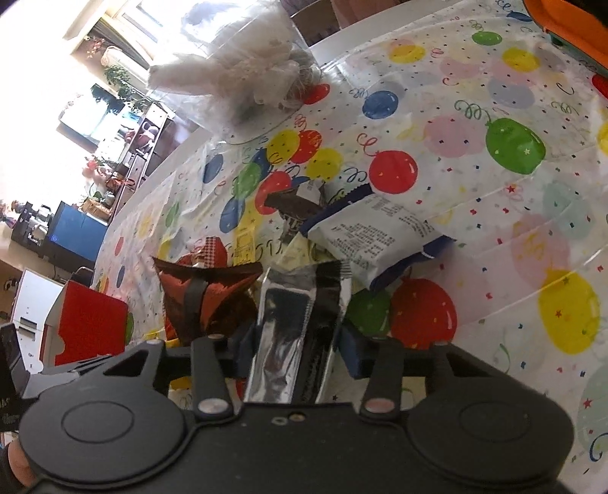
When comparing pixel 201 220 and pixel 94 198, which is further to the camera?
pixel 94 198

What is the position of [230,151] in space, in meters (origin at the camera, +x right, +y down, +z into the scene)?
(-0.096, -0.153, 0.374)

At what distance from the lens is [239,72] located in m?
0.265

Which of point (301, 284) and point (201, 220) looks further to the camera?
point (201, 220)

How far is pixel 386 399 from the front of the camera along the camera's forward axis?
59 mm

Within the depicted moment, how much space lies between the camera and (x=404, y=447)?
0.043m

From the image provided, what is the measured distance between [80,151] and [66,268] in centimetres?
152.9

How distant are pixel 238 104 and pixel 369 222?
278 mm

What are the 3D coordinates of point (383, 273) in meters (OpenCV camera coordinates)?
(0.046, 0.007, 0.148)

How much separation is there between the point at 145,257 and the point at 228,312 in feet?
1.042

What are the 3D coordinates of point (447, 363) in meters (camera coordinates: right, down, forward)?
(0.044, 0.031, 0.072)

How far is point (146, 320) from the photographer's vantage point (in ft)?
1.091

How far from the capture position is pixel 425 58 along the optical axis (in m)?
0.233

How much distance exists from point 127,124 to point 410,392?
444.1 cm

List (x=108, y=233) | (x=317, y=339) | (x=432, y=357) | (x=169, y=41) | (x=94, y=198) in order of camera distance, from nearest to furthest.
(x=432, y=357) → (x=317, y=339) → (x=169, y=41) → (x=108, y=233) → (x=94, y=198)

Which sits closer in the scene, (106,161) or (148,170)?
(106,161)

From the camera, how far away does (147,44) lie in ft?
10.066

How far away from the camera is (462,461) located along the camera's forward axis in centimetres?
3.6

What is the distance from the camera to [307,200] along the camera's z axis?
0.201 m

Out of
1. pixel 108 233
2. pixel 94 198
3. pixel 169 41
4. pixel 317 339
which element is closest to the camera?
pixel 317 339

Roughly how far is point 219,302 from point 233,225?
151mm

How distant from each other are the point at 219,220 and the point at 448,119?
259 millimetres

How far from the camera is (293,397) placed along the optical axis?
0.120m
